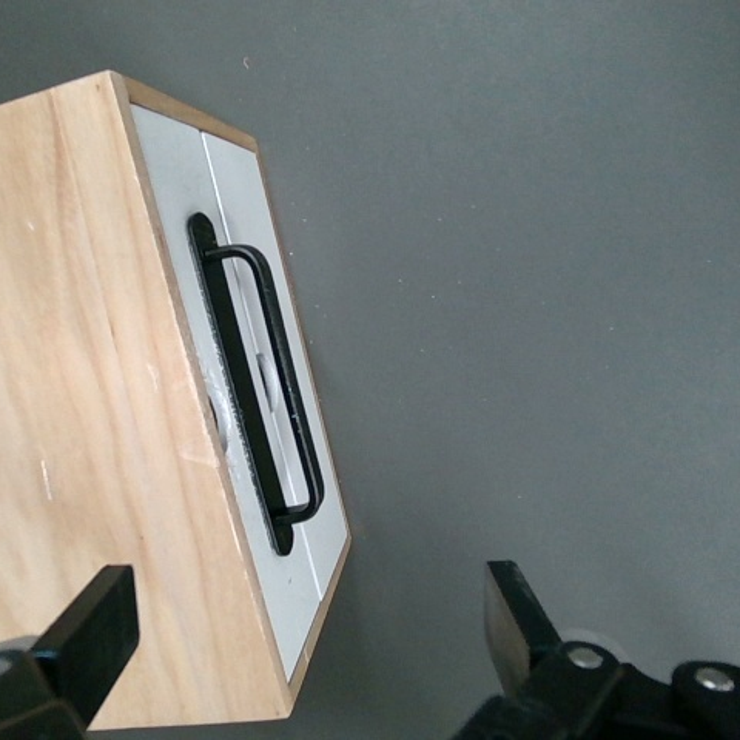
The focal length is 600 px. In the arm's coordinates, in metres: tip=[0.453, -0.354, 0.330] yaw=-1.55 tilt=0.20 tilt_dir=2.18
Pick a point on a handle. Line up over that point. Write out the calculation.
Handle: pixel (289, 384)
Going straight down, the gripper lands at: (406, 370)
Offset right in the image ≈ -0.056 m
Offset up in the image ≈ 0.021 m, ignoring height (the point only appears below the landing spot because of the viewpoint)
Image right, in the arm's axes = (cos(yaw), sin(yaw)) = (cos(-1.55), sin(-1.55)) = (0.021, -1.000)
Image up, in the arm's axes = (-sin(yaw), cos(yaw)) = (1.000, 0.021)
Move = offset right * image right + offset up * image up = -0.056 * (0.021, -1.000) + 0.021 * (1.000, 0.021) = (0.020, 0.056) m
New position = tip + move = (0.453, -0.354) + (0.020, 0.056) = (0.473, -0.298) m
Distance to move = sqrt(0.020^2 + 0.056^2) = 0.059 m
Lined up before the move (within 0.02 m)? 0.059 >= 0.02, so no
